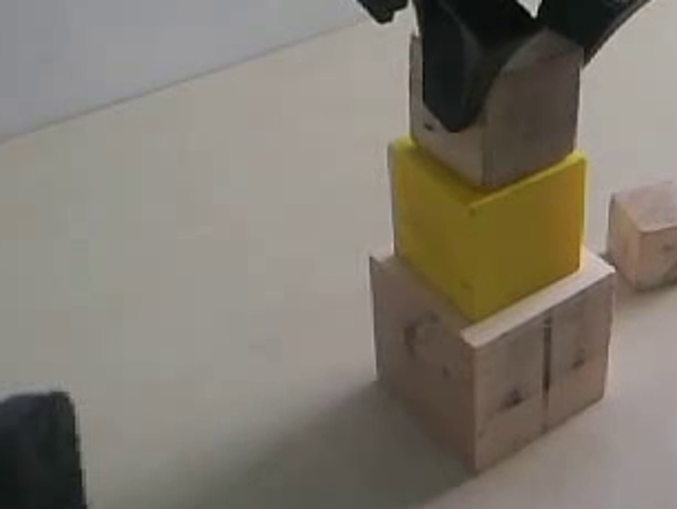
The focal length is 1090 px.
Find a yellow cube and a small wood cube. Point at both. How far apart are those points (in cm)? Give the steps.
Yellow cube: at (487, 248), depth ~ 43.3 cm
Small wood cube: at (655, 226), depth ~ 57.0 cm
Gap in the image plane ~ 8.8 cm
Depth gap = 57.0 - 43.3 = 13.7 cm
Straight-line distance = sqrt(gap in the image plane**2 + depth gap**2) = sqrt(8.8**2 + 13.7**2) = 16.3 cm
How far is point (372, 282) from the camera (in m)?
0.496
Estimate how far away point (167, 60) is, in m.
0.757
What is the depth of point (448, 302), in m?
0.458
